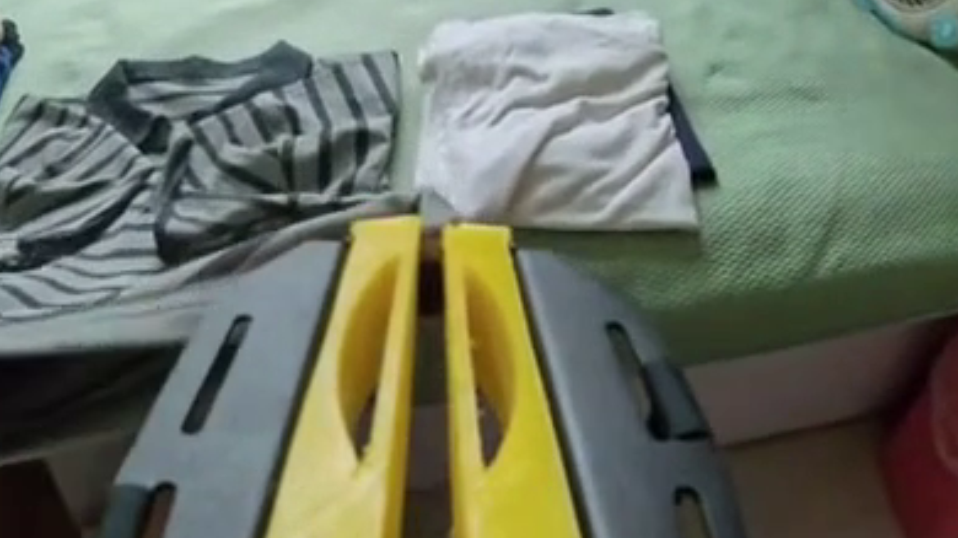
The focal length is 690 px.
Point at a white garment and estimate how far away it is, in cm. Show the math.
Location: (546, 121)
Edges: (423, 121), (671, 121)
Span in pixels = 671 − 423 = 248 px
Actual span ≈ 25.9 cm
Distance = focal length × actual span ÷ span in pixels = 690 × 25.9 ÷ 248 = 72.1 cm
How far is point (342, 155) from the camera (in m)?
0.660
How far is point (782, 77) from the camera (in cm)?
77.6
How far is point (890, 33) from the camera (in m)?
0.856
